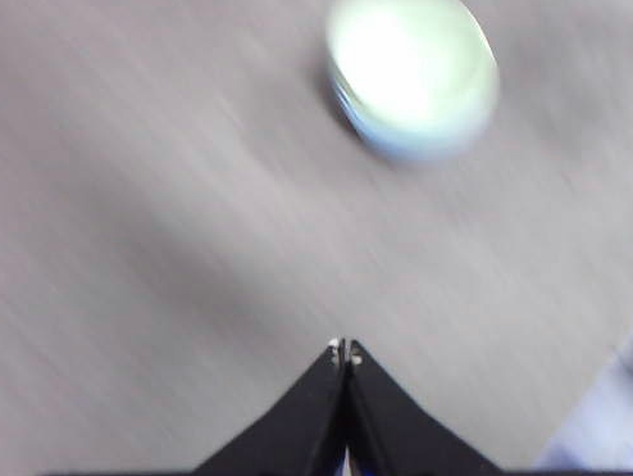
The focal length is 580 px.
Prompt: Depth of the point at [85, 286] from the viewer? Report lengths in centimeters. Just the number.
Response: 51.0

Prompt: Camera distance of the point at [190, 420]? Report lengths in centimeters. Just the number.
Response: 46.1

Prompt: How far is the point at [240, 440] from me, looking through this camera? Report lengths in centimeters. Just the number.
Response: 8.9

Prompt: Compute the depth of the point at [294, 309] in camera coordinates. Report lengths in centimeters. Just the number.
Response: 50.0

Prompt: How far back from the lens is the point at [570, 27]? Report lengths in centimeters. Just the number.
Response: 64.0

